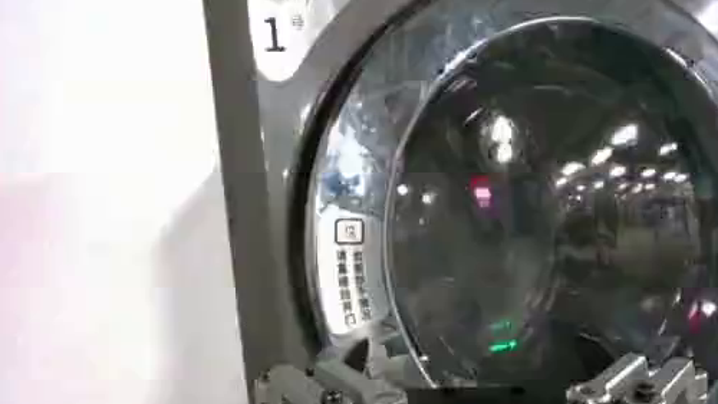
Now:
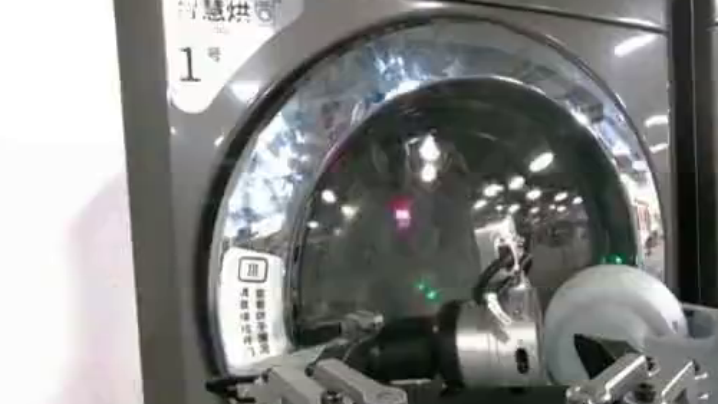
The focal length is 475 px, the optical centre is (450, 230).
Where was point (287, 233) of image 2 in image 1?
[380, 194]
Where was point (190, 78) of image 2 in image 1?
[275, 47]
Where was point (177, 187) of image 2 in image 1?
[268, 155]
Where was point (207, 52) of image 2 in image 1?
[290, 20]
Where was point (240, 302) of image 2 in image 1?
[338, 266]
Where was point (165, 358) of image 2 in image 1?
[264, 330]
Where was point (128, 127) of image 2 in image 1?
[219, 101]
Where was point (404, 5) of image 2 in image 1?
out of view
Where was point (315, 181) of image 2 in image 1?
[401, 144]
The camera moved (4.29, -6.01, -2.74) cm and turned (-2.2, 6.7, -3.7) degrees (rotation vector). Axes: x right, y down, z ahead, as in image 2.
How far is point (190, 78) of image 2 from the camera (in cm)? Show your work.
Match in image 1: (275, 47)
Lens distortion: small
With the camera's turn undone = (275, 47) rotated by (2.2, -6.7, 3.7) degrees = (219, 2)
Disparity in y = 2 - 78 = -76 px
Pixels from centre = 2 - 230 = -228 px
Depth = (focal length × move down - pixels from centre × move ahead) / disparity = (475 × (-6.01) - (-228) × (-2.74)) / (-76) = (-2854.75 - 624.72) / (-76) = -3479.47 / (-76) = 45.8 cm
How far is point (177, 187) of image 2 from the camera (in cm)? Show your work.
Match in image 1: (268, 155)
Lens distortion: small
With the camera's turn undone = (268, 155) rotated by (2.2, -6.7, 3.7) degrees = (206, 117)
Disparity in y = 117 - 187 = -70 px
Pixels from centre = 117 - 230 = -113 px
Depth = (focal length × move down - pixels from centre × move ahead) / disparity = (475 × (-6.01) - (-113) × (-2.74)) / (-70) = (-2854.75 - 309.62) / (-70) = -3164.37 / (-70) = 45.2 cm
